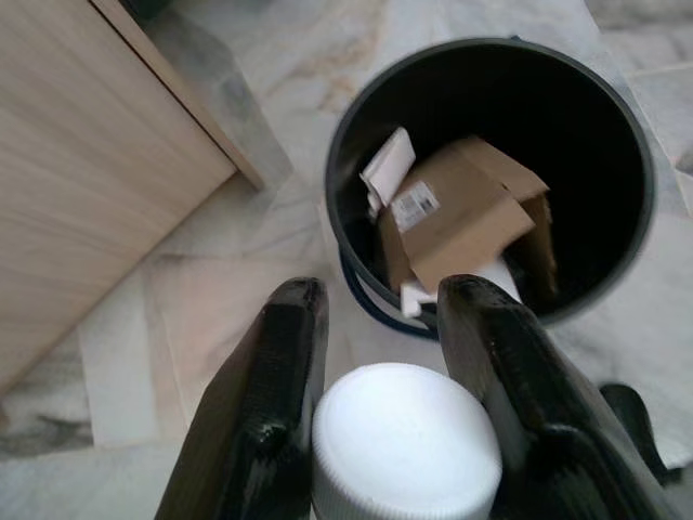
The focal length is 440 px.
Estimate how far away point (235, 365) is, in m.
0.065
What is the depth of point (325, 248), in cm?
70.4
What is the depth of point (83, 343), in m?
0.722
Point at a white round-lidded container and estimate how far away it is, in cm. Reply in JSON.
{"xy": [407, 438], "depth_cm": 6.3}
